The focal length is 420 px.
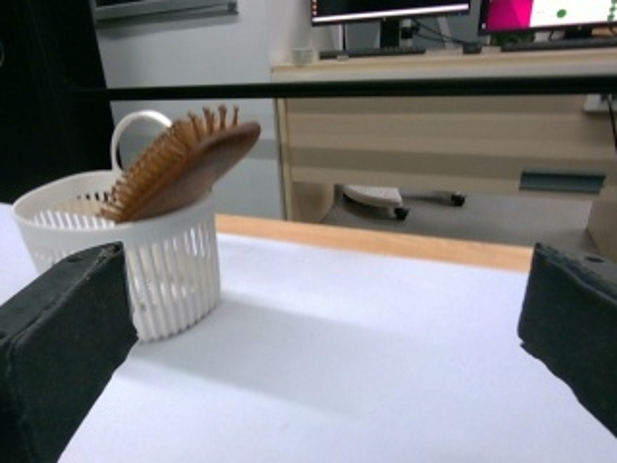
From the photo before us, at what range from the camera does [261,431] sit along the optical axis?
237mm

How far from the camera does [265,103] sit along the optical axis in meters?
1.48

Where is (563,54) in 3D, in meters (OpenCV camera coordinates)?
(0.694, -0.481, 1.172)

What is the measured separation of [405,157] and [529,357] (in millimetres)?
1193

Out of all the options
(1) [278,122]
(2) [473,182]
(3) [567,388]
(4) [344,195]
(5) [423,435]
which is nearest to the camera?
(5) [423,435]

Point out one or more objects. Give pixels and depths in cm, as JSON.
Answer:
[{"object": "white slatted basket", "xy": [170, 261], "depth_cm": 29.5}, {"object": "brown wooden hairbrush", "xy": [180, 163], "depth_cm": 24.3}]

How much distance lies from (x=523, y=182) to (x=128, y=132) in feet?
4.89

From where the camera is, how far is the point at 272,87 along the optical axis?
44.51 inches

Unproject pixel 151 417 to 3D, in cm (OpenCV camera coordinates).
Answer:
(-9.5, 11.3, 24.8)

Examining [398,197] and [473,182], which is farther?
[398,197]

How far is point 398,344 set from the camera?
0.984 feet

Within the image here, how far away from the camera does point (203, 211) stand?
305 mm

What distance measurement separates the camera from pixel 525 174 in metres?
1.32

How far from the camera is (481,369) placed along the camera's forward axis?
0.903 ft

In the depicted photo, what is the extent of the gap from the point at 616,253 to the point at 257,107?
134.6 centimetres

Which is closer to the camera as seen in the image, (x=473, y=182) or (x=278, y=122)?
(x=473, y=182)

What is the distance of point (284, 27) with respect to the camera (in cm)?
147.8

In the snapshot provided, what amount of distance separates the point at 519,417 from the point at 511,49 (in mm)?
1363
